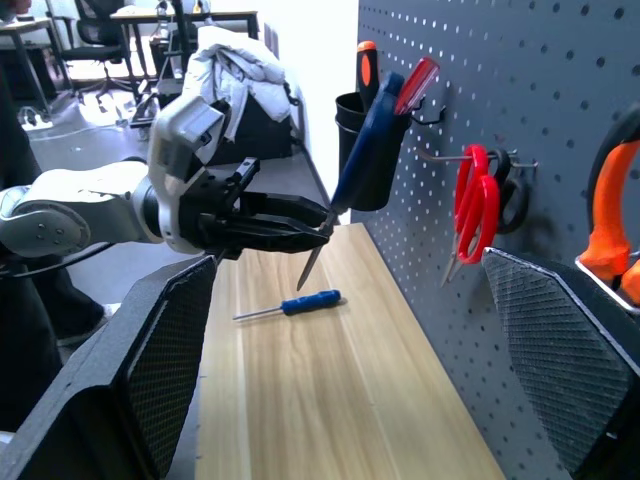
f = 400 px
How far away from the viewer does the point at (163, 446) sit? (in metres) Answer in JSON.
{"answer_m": 0.070}
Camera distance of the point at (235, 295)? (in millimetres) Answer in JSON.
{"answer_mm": 586}
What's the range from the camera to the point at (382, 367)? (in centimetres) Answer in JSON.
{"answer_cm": 47.0}
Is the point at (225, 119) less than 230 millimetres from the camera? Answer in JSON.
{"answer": false}
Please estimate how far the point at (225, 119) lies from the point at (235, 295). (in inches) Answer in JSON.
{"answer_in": 13.2}
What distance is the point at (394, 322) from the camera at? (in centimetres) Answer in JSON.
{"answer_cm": 53.0}
